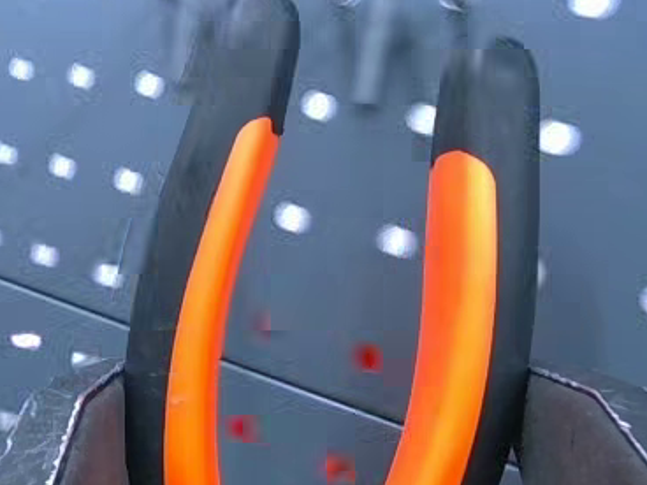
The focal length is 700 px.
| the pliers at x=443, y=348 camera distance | 8.6 cm |
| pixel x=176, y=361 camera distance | 8.5 cm |
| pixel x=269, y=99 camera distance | 9.4 cm |
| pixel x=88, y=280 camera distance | 19.7 cm |
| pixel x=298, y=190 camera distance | 17.3 cm |
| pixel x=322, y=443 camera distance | 16.5 cm |
